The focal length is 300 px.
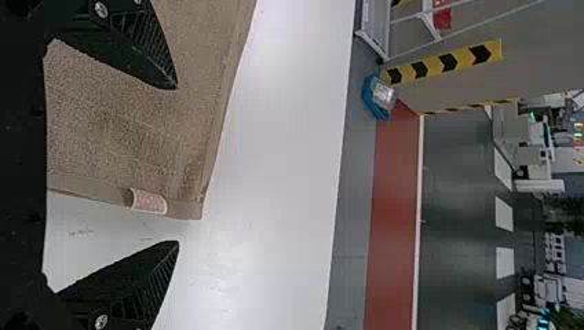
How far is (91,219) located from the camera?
0.23 meters

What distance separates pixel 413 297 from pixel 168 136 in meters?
2.87

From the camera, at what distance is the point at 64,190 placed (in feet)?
0.68

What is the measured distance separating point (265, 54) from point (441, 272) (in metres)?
3.50

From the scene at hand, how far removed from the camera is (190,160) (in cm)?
28.6

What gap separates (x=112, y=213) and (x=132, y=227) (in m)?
0.02

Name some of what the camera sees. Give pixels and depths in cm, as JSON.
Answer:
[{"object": "towel", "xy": [124, 117], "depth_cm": 24.3}]

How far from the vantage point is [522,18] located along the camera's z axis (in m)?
1.71

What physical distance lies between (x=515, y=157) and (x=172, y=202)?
8535mm

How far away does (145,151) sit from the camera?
0.26 meters

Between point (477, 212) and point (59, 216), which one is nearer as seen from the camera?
point (59, 216)

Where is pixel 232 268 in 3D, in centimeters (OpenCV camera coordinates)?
(-6.8, 11.1, 31.6)

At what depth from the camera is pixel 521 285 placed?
7.08 metres

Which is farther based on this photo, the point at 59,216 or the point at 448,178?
the point at 448,178

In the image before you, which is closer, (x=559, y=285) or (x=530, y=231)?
(x=559, y=285)

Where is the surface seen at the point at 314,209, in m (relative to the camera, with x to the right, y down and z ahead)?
(0.025, 0.064, 0.417)

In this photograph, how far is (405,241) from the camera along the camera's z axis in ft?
8.42

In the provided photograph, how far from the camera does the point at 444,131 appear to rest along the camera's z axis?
11.530ft
